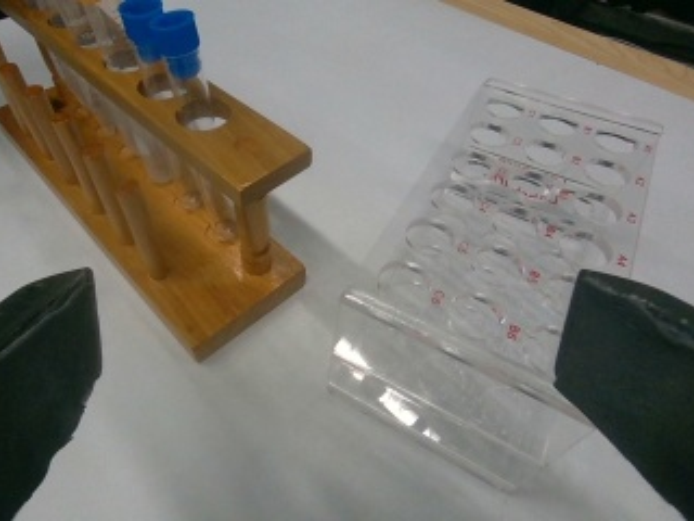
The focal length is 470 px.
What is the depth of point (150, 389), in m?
0.21
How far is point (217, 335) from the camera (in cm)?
21.0
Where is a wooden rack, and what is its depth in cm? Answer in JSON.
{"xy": [211, 283], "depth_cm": 22.3}
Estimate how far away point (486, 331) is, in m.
0.14
